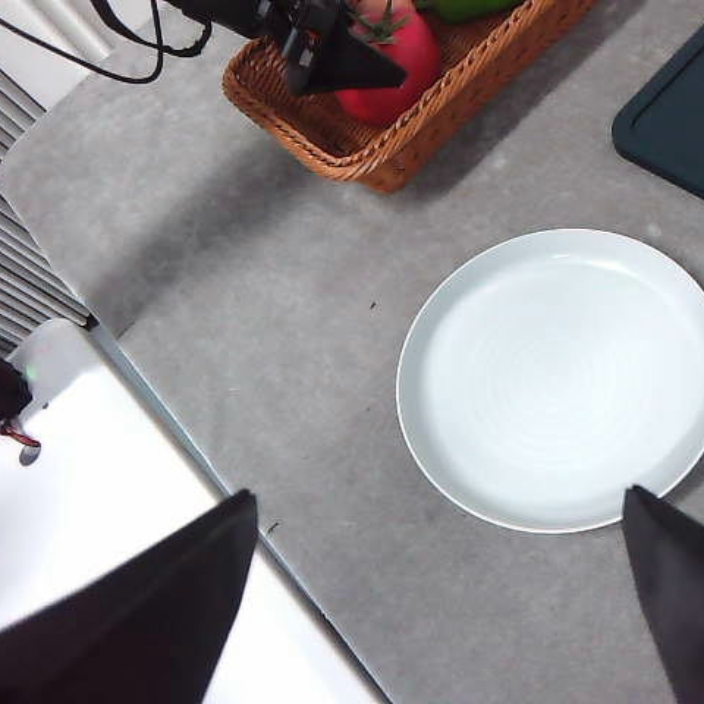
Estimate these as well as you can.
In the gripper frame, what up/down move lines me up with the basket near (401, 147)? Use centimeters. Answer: up by 3.9 cm
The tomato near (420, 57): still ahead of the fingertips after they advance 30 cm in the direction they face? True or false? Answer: true
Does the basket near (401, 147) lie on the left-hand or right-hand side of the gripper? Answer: left
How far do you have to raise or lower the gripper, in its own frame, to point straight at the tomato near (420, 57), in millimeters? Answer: up by 95 mm
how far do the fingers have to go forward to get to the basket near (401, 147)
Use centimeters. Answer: about 35.2 cm
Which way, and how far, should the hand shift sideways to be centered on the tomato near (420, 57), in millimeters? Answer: left by 14 mm
